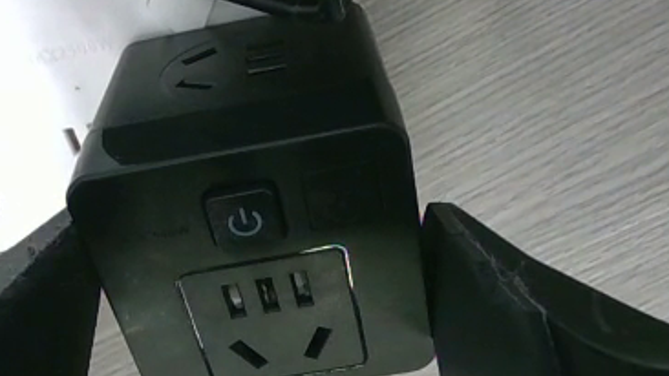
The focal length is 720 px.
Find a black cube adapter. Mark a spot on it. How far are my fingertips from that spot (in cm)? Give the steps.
Where the fingertips would meet: pixel (272, 214), depth ≈ 14.9 cm
Black cube adapter: pixel (244, 194), depth ≈ 12.0 cm
Ahead = object depth − fingertip depth = 12.0 − 14.9 = -2.9 cm
Right of the fingertips ≈ -0.4 cm
Down from the fingertips ≈ -0.7 cm
Distance = √(ahead² + right² + down²) = √((-2.9)² + (-0.4)² + (-0.7)²) = 3.0 cm
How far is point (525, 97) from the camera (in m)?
0.211
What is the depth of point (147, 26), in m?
0.165
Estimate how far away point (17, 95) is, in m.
0.174
